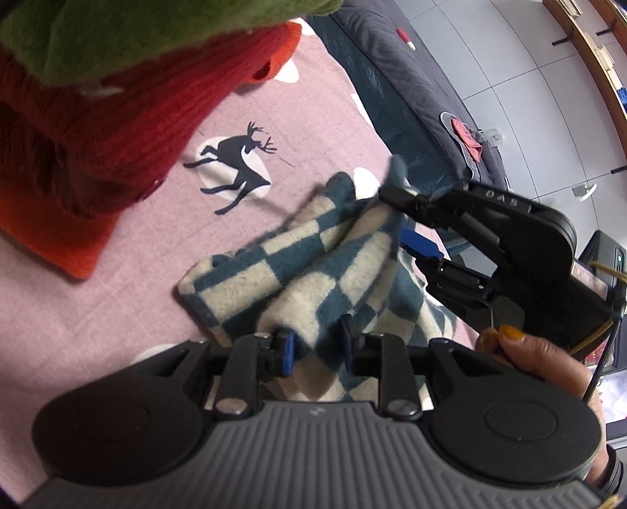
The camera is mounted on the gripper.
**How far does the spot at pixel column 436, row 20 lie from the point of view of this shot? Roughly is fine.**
Its depth is about 116 centimetres.

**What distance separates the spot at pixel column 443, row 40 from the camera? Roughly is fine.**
Its depth is about 119 centimetres.

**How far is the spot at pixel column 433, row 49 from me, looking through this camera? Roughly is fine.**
Roughly 125 centimetres from the viewpoint.

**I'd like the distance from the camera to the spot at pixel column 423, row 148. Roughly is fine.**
The spot at pixel column 423, row 148 sits about 81 centimetres away.

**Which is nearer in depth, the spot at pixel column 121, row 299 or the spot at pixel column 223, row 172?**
The spot at pixel column 121, row 299 is closest.

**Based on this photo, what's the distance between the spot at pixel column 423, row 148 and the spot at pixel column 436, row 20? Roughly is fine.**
Just about 114 centimetres.

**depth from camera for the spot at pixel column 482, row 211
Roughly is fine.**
16 centimetres from the camera.

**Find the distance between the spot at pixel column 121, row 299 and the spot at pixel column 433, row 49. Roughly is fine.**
Approximately 179 centimetres.

